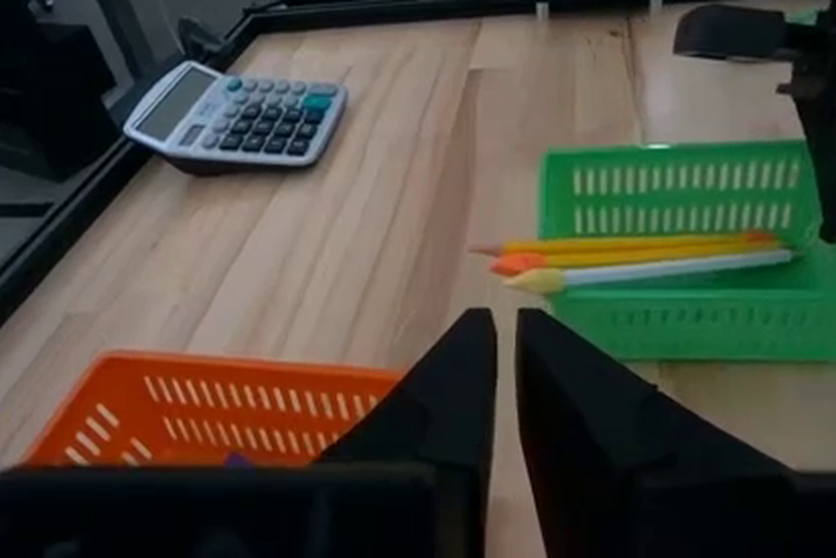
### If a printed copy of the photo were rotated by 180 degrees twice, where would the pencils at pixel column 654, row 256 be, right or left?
Right

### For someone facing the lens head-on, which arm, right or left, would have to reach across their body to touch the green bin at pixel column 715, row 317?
Right

